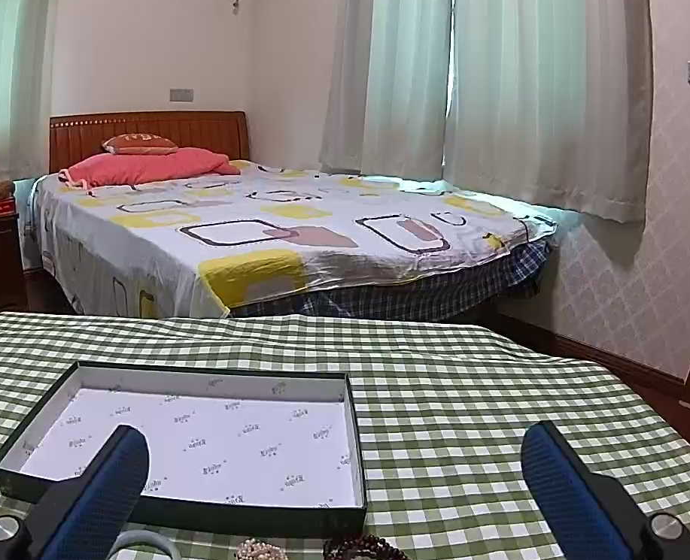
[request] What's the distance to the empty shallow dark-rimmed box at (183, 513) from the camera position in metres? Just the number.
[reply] 0.30
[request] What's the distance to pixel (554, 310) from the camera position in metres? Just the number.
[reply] 1.77
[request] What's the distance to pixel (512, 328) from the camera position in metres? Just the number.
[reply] 1.92
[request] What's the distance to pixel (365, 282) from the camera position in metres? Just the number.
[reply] 1.02
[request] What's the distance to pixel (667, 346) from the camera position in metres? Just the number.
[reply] 1.44
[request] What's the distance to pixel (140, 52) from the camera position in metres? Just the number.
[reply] 2.43
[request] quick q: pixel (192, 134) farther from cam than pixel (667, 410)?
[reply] Yes.
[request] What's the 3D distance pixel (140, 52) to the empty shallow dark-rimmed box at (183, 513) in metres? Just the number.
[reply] 2.91
